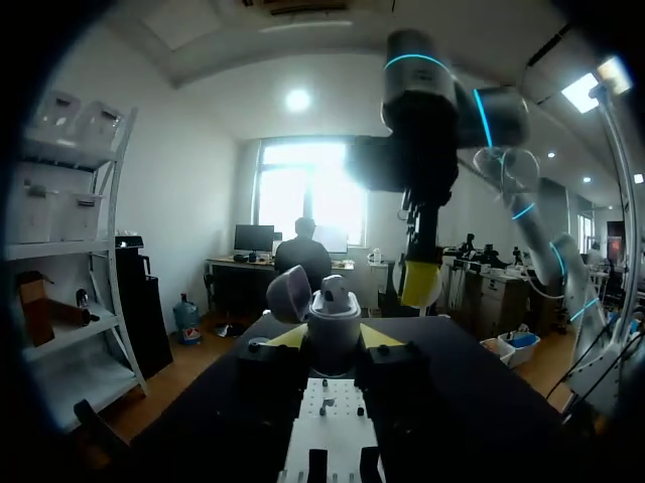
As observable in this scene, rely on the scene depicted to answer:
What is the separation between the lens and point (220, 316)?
2262 mm

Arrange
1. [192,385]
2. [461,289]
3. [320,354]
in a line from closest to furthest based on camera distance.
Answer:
[320,354] < [192,385] < [461,289]

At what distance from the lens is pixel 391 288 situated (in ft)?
5.50

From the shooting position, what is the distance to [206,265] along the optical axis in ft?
7.42

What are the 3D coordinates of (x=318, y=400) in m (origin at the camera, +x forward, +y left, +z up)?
(0.289, 0.022, -0.262)

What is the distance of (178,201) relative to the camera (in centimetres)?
174.2

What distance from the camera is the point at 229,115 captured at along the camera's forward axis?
2.05 metres

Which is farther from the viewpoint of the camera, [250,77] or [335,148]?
[335,148]

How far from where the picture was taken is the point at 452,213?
2.73 metres

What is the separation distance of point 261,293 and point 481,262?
2650 mm

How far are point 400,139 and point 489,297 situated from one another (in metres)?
1.97

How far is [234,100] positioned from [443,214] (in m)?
3.14

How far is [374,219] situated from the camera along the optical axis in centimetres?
288.0

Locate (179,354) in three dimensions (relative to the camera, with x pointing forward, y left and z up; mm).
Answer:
(1283, 1297, -925)

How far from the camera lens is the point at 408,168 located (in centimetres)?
16.8

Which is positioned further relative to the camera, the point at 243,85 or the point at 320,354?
the point at 243,85

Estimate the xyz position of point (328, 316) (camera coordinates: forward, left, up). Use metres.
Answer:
(0.094, 0.002, -0.032)

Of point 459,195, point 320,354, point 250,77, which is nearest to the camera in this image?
point 320,354

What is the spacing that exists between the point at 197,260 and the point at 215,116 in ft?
5.93

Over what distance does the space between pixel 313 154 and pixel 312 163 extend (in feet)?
0.48

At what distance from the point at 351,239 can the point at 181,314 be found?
7.446 ft

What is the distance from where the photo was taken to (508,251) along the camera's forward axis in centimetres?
224.6

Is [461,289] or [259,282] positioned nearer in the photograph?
[461,289]
